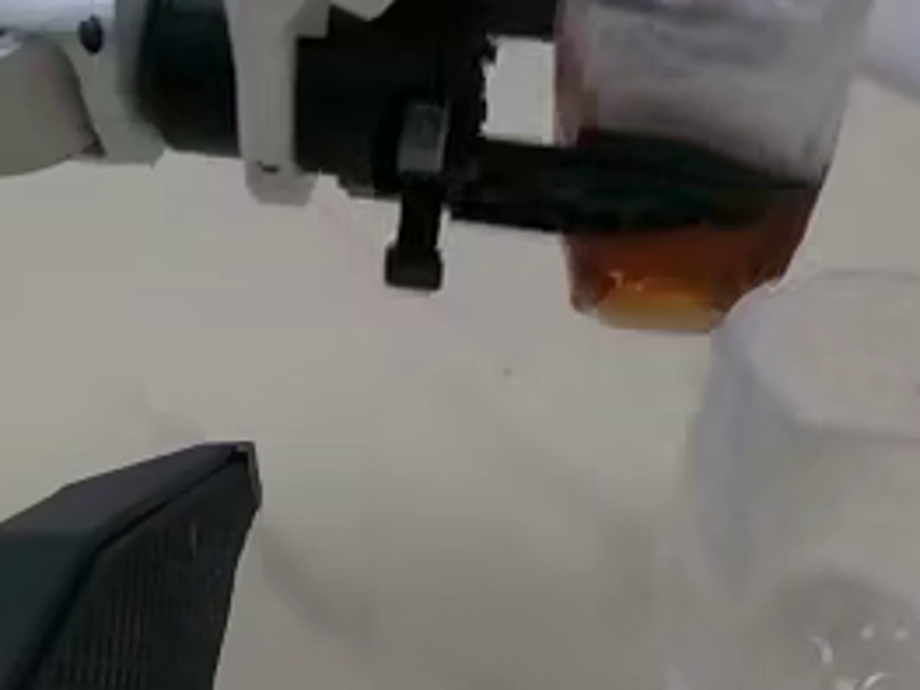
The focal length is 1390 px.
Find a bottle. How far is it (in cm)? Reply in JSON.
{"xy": [701, 40], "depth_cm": 25.8}
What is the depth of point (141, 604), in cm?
8.0
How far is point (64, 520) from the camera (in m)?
0.080
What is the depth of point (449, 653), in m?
0.382
